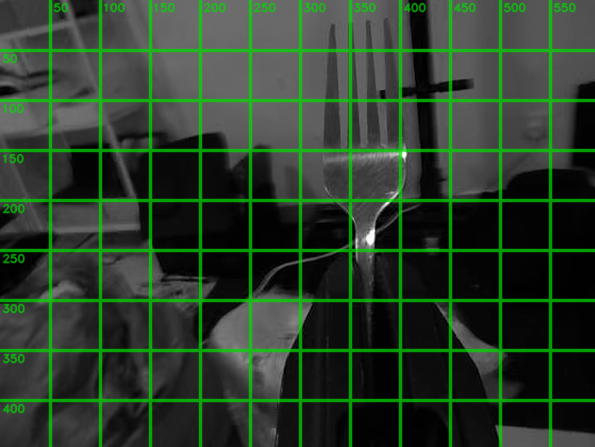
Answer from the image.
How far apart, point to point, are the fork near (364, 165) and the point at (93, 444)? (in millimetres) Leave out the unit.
781
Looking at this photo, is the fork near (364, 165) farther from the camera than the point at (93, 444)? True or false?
false
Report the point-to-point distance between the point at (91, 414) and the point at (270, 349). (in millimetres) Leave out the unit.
332
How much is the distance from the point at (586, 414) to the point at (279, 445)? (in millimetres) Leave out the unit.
1039
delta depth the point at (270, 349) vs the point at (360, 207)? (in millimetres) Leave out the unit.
811
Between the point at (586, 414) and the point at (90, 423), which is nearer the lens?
point at (90, 423)
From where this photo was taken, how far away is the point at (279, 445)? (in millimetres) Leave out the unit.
64
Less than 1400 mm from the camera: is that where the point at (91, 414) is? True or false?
true
